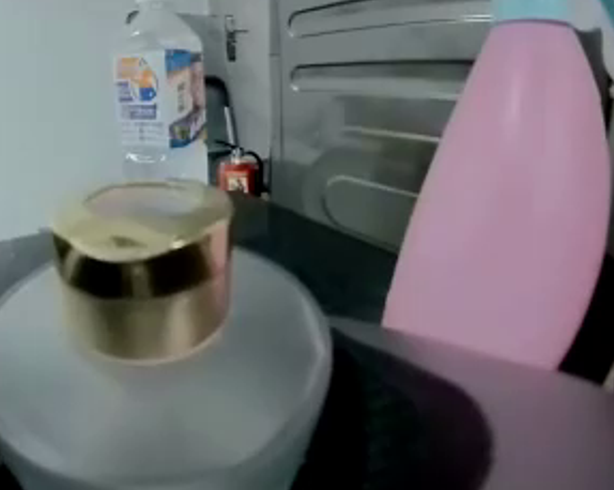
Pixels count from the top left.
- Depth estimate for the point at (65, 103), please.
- ~1.25 metres
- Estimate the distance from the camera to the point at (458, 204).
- ~0.13 metres
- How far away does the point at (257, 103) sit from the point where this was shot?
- ~2.32 metres
